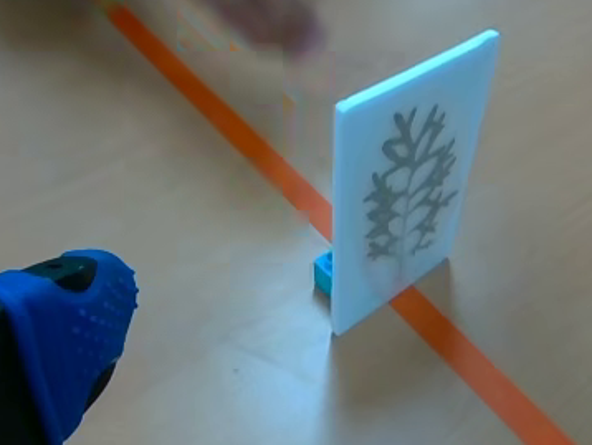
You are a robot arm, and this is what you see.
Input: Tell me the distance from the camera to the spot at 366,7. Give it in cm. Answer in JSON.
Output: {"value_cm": 54.8}
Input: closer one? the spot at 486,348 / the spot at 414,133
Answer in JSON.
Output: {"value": "spot at 414,133"}
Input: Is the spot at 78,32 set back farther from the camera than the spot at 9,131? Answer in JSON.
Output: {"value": true}
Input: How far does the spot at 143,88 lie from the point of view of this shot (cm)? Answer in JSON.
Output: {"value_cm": 48.3}
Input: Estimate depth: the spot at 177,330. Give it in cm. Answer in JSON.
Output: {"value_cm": 35.2}
